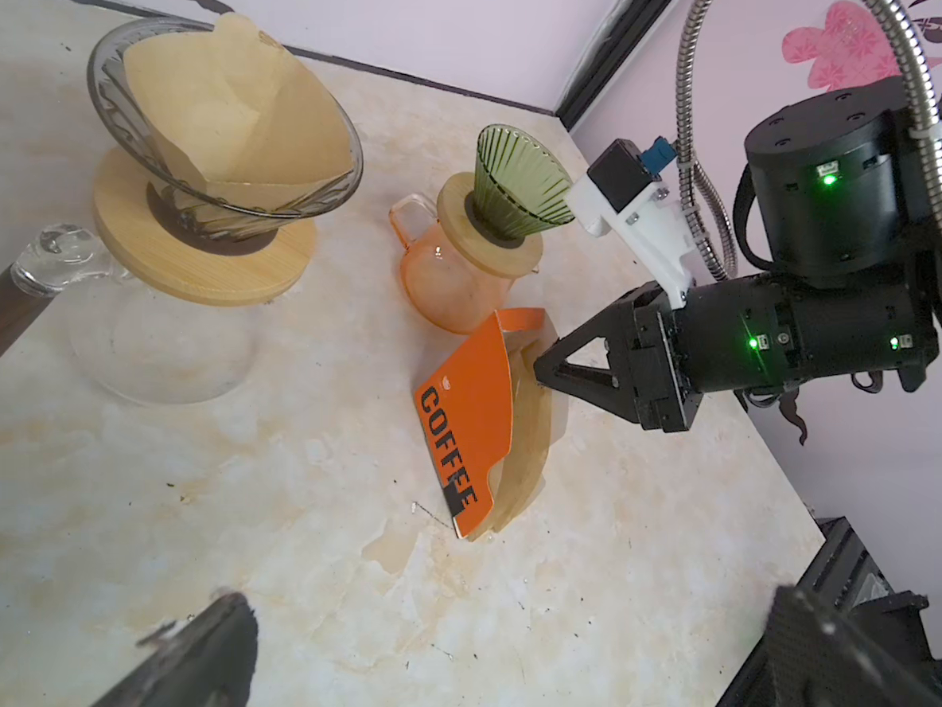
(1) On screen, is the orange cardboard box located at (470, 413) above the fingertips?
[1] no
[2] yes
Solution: 2
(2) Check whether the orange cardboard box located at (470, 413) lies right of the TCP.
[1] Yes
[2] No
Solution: 2
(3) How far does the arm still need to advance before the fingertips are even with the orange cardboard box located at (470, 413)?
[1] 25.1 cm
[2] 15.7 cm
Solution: 1
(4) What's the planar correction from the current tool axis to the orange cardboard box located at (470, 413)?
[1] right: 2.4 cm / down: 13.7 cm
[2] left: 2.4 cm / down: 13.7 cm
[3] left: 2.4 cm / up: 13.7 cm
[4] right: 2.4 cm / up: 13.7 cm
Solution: 2
